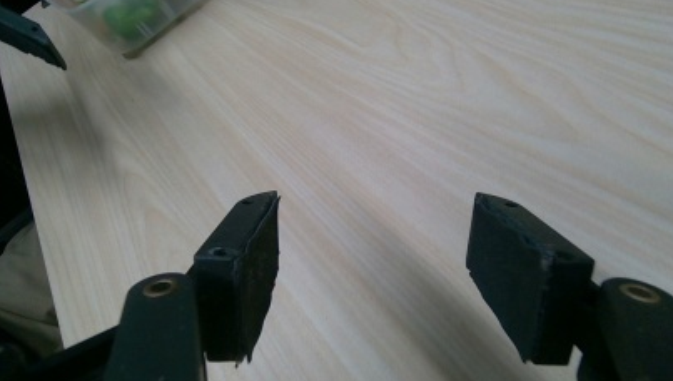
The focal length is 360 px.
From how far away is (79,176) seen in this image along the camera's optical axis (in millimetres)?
253

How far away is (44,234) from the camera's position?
9.18 inches

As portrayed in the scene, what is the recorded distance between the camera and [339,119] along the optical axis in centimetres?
19.8

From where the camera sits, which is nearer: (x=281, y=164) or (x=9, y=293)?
(x=281, y=164)

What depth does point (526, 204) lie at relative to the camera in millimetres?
143

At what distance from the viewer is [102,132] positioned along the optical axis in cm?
26.9

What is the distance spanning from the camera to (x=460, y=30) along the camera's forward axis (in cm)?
20.1

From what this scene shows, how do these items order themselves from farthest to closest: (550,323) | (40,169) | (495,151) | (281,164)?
1. (40,169)
2. (281,164)
3. (495,151)
4. (550,323)

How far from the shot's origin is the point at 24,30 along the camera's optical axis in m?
0.197

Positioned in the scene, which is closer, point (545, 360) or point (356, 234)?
point (545, 360)

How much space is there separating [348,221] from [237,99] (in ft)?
0.403

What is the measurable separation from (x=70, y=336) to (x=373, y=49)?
0.227m

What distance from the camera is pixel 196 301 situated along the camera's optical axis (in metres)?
0.063

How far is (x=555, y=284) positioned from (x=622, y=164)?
0.104 metres

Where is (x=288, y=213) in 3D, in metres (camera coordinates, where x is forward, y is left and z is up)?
(0.179, 0.024, -0.011)

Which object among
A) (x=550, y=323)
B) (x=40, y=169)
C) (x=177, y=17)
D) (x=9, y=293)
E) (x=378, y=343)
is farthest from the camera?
(x=9, y=293)

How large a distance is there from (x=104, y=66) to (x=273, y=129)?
0.214 metres

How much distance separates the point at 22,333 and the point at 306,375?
1.049ft

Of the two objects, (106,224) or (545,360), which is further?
(106,224)

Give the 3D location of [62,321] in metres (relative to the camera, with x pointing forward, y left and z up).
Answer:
(0.192, 0.146, -0.070)

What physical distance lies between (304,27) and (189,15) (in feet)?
0.427

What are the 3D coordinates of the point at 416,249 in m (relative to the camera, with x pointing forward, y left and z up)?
(0.149, -0.033, -0.024)

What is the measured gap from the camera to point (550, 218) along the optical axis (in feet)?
0.451
